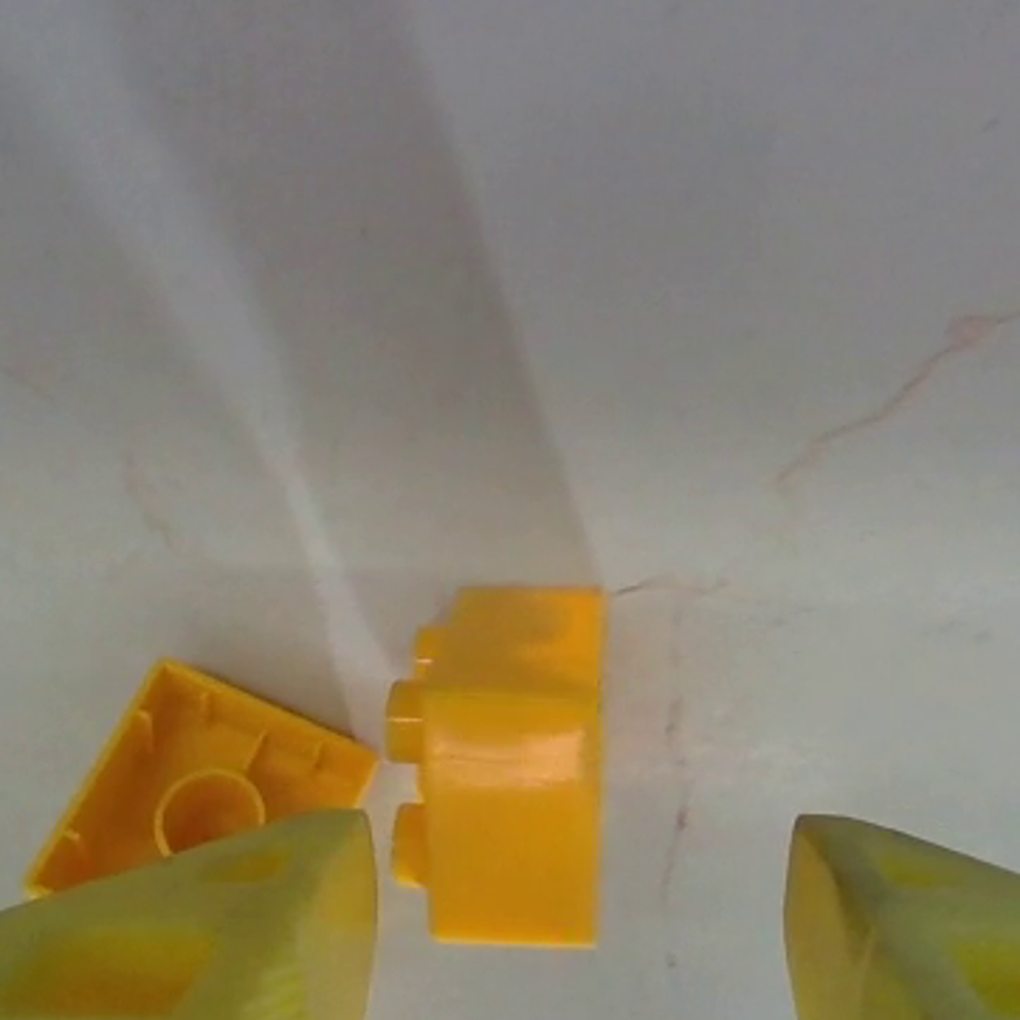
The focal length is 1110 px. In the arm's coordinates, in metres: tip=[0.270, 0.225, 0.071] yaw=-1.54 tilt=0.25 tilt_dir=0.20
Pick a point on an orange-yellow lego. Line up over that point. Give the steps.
Orange-yellow lego: pixel (497, 708)
Going straight down, the gripper lands at: (594, 734)
Gap right in the picture ≈ -0.011 m
Gap up in the picture ≈ 0.002 m
Picture right, in the arm's axes = (cos(yaw), sin(yaw)) = (cos(-1.54), sin(-1.54)) = (0.031, -1.000)
Picture up, in the arm's axes = (-sin(yaw), cos(yaw)) = (1.000, 0.031)
Move = gap right × picture right + gap up × picture up = -0.011 × (0.031, -1.000) + 0.002 × (1.000, 0.031) = (0.002, 0.011) m
New position = tip + move = (0.270, 0.225) + (0.002, 0.011) = (0.272, 0.236) m
Length of the move = √(0.002² + 0.011²) = 0.011 m
Already lined up (within 0.02 m)? 0.011 < 0.02, so yes
